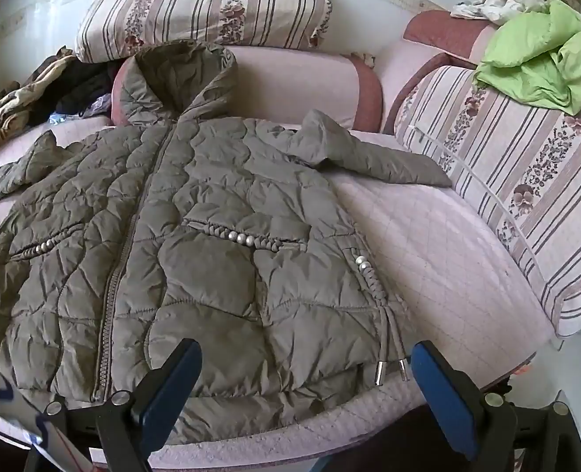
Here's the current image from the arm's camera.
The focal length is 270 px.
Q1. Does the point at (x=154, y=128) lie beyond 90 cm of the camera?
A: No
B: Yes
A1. A

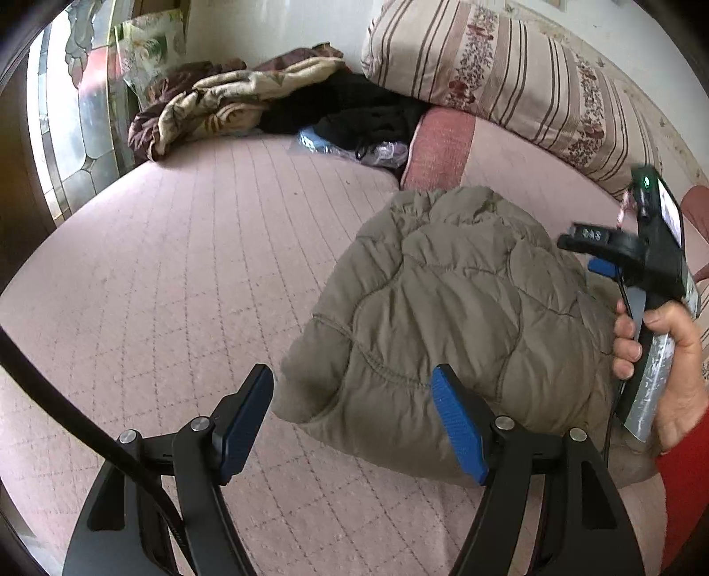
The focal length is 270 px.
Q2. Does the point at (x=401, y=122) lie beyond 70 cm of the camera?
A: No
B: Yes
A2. A

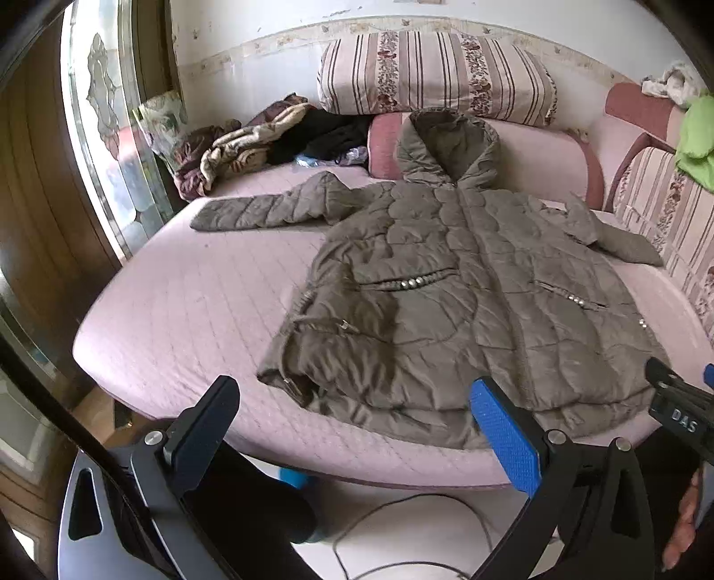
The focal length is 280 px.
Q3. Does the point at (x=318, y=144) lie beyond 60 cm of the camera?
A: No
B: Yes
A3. B

